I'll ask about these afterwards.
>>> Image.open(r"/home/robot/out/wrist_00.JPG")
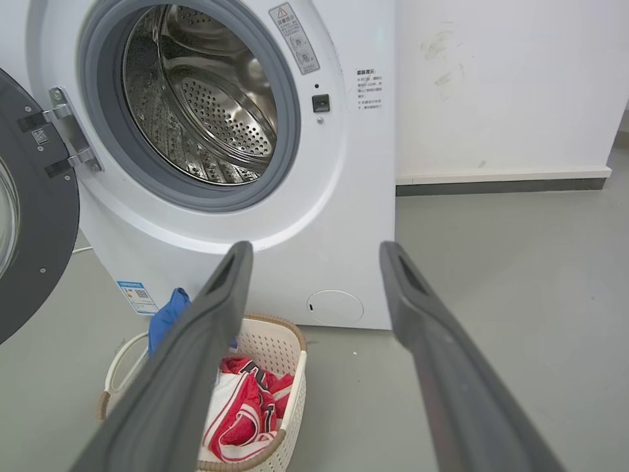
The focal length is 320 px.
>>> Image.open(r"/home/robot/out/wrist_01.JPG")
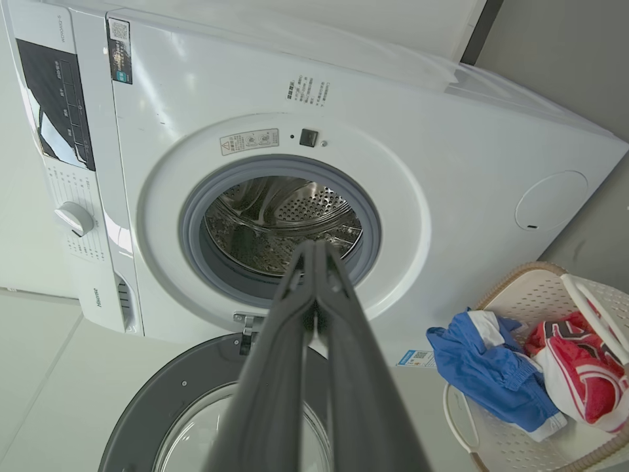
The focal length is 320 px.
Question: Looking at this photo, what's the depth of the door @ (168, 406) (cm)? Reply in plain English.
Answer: Roughly 55.8 centimeters.

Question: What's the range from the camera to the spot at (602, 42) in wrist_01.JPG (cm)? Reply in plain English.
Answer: It's roughly 54.8 centimeters from the lens.

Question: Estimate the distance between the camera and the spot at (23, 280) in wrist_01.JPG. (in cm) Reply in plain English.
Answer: Estimated at 138.3 centimeters.

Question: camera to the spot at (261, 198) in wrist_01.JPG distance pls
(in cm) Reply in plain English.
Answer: The depth is 94.7 centimeters.

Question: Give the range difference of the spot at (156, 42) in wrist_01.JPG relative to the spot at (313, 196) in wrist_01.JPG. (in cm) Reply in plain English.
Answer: Just about -59.4 centimeters.

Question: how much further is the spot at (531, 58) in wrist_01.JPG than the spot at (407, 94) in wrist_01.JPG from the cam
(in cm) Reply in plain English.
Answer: Something like 31.9 centimeters.

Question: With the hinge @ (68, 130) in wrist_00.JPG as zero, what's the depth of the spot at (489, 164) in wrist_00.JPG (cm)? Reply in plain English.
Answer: The gap is 51.4 centimeters.

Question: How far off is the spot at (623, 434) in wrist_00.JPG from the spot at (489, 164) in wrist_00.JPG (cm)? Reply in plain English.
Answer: Roughly 76.0 centimeters in a straight line.

